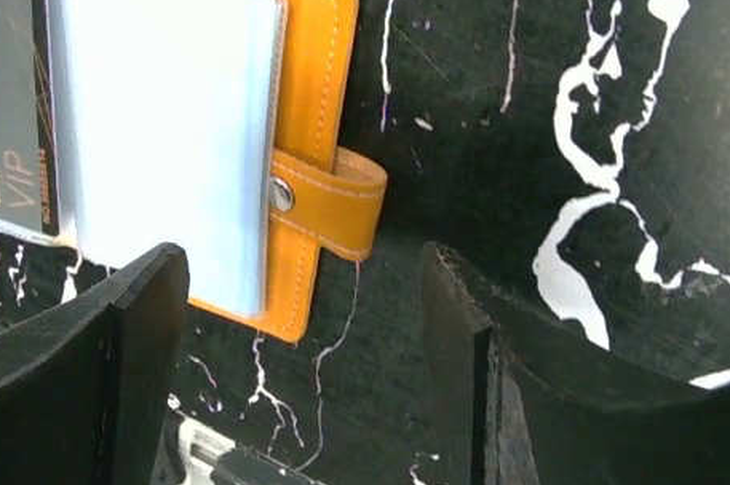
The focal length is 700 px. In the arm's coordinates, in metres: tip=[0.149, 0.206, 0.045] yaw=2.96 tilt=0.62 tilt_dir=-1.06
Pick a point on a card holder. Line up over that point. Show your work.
Card holder: at (326, 185)
Where the gripper would land: (348, 207)
Error right in the image ~ -0.006 m
Error up in the image ~ 0.005 m
Image right, in the arm's axes = (cos(yaw), sin(yaw)) = (cos(2.96), sin(2.96)) = (-0.984, 0.181)
Image up, in the arm's axes = (-sin(yaw), cos(yaw)) = (-0.181, -0.984)
Move = error right * image right + error up * image up = -0.006 * (-0.984, 0.181) + 0.005 * (-0.181, -0.984) = (0.005, -0.006) m
Target = tip + move = (0.149, 0.206) + (0.005, -0.006) = (0.154, 0.200) m
Length of the move = sqrt(0.005**2 + (-0.006)**2) = 0.008 m
Lined up before the move (within 0.02 m)? 0.008 < 0.02, so yes
